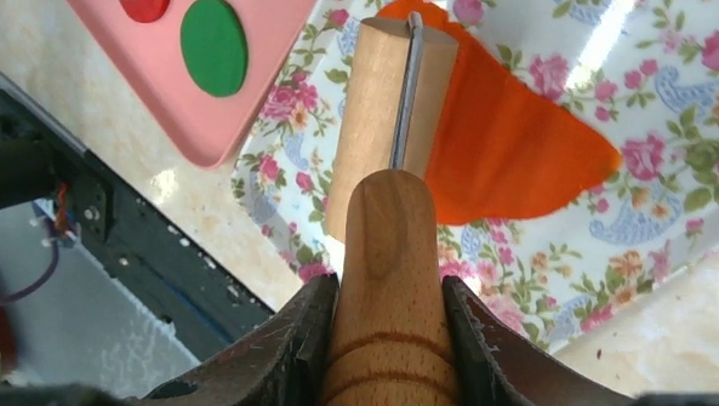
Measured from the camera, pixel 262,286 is 41.5 cm away.
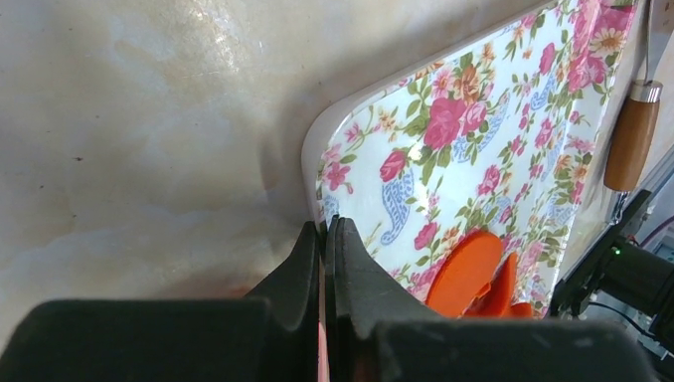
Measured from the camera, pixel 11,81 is 8.2 cm away.
